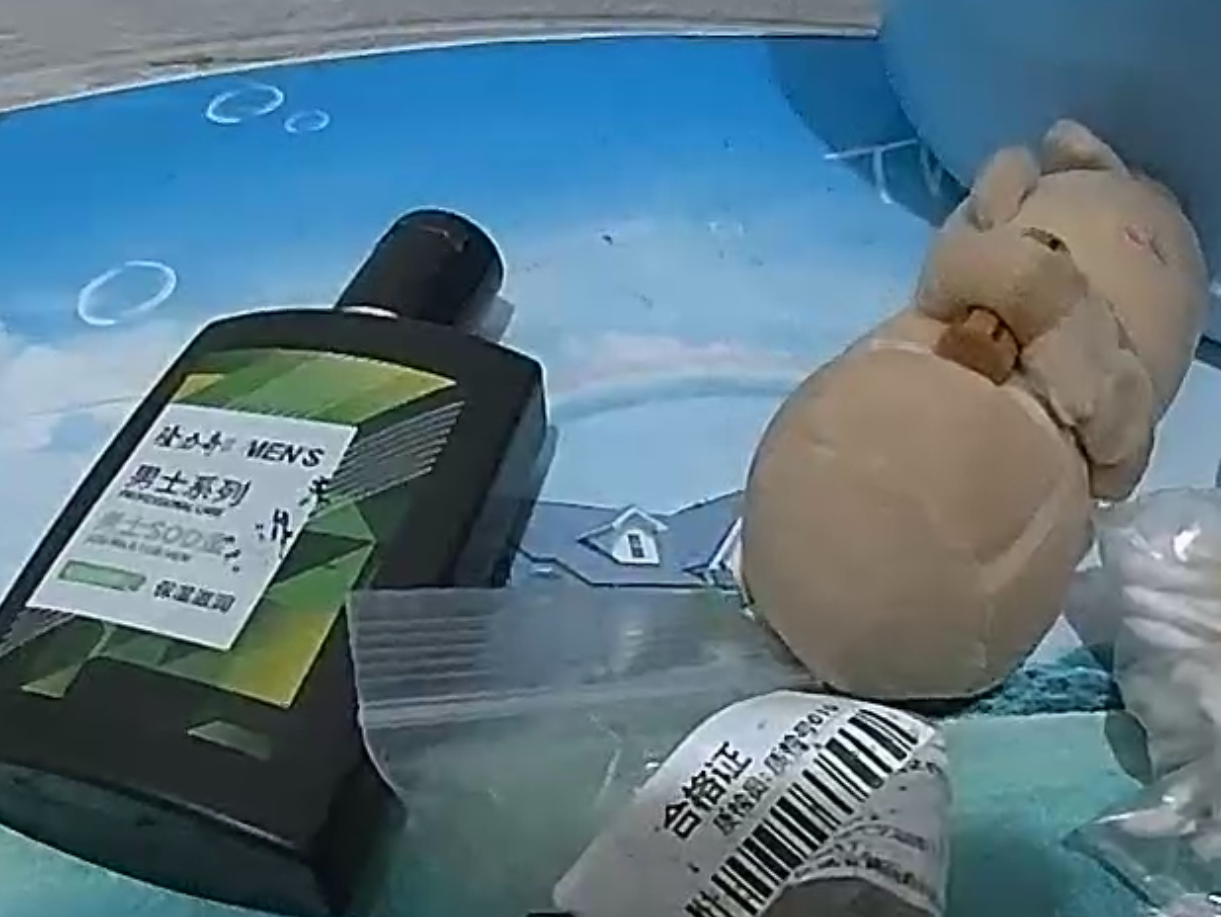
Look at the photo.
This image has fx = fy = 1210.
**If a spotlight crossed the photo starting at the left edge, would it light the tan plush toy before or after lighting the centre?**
after

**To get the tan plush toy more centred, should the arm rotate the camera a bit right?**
yes

